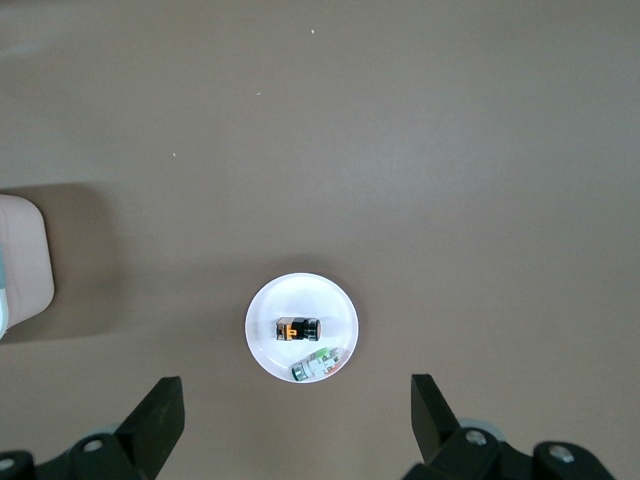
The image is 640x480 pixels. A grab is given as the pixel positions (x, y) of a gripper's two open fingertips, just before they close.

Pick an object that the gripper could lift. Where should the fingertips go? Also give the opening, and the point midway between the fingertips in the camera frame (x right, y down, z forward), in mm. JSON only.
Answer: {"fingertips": [[288, 309], [306, 343]], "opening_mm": 65, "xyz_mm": [-40, 140, 637]}

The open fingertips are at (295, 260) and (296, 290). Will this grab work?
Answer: Yes

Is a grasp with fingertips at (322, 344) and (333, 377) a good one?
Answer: Yes

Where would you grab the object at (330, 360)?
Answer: [[299, 350], [301, 387]]

